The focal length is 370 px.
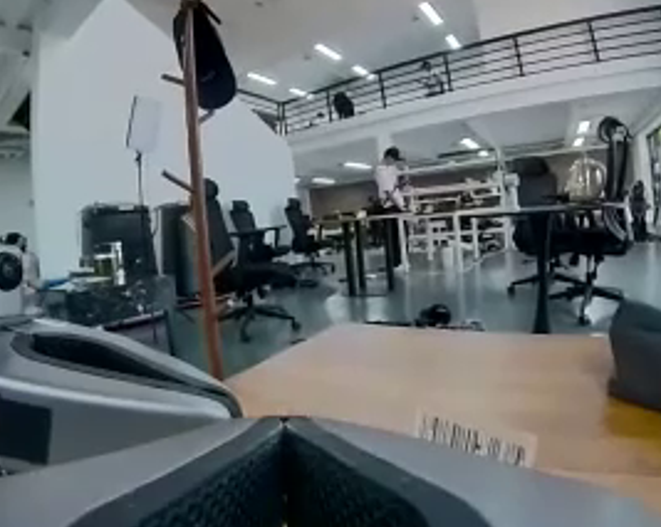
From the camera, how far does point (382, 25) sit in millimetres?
5679

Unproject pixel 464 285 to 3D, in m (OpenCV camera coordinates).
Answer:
(1.296, 0.225, 3.586)

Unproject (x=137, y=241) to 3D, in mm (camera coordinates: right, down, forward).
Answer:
(-1522, -159, 2714)

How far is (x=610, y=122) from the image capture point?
1957 millimetres

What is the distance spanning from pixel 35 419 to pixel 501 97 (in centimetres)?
652.2

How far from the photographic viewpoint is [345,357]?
77.4 centimetres

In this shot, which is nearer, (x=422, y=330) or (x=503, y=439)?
(x=503, y=439)

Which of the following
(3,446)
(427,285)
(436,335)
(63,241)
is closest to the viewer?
(3,446)

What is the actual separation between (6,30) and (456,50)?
6120mm

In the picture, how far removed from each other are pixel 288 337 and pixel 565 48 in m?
6.021

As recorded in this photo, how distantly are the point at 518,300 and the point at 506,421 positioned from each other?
2631 millimetres

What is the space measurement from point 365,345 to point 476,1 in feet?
21.716

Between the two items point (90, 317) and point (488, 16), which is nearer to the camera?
point (90, 317)

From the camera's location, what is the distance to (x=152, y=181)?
3.157 metres

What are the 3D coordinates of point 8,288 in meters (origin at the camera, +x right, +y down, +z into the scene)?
(-0.146, 0.014, 0.136)

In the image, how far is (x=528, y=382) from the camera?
0.568 m

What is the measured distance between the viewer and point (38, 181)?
2138mm

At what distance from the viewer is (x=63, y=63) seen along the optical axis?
2.163m

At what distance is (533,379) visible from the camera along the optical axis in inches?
22.50

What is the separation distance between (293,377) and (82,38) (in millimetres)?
3202

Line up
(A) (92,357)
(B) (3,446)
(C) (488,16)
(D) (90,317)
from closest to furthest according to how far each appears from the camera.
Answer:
(B) (3,446), (A) (92,357), (D) (90,317), (C) (488,16)

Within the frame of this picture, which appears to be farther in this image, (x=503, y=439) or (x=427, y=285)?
(x=427, y=285)

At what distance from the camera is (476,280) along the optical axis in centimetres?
374.5
